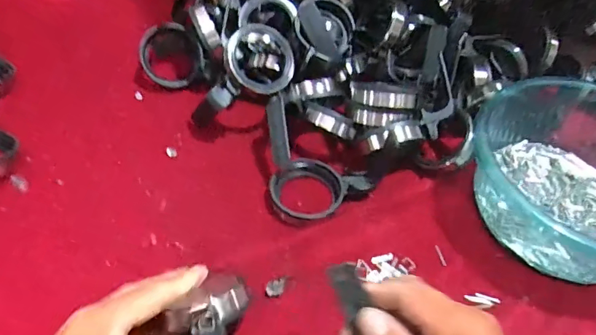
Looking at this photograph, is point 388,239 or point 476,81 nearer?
point 388,239

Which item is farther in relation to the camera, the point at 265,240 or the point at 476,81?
the point at 476,81

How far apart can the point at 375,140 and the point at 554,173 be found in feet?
0.695

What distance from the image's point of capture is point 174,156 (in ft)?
1.699

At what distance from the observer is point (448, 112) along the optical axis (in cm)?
46.9

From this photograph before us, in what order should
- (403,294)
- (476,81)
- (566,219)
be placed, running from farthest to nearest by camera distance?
(476,81), (566,219), (403,294)

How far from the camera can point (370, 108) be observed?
1.562 feet

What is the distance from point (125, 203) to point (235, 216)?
0.367ft

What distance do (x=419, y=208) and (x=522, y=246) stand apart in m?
0.098

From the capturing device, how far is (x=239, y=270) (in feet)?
1.393

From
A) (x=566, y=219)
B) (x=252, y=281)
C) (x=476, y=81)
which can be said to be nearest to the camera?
(x=252, y=281)

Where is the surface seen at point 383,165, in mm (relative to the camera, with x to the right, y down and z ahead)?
(91, -2, 498)

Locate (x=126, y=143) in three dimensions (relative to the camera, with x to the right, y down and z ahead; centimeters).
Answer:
(-19.2, -2.6, 52.1)

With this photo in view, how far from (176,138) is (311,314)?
25.8cm

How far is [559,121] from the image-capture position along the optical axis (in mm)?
525

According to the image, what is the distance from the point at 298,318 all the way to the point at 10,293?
0.254m

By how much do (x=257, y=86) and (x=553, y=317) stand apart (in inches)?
13.91

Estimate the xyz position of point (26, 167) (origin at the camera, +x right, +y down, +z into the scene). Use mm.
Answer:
(-281, 0, 483)

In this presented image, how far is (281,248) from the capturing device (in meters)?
0.446

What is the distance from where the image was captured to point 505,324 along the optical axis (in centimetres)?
40.7

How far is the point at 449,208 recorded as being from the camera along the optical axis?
477mm

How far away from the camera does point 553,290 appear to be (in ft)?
1.376

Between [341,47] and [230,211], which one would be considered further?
[341,47]
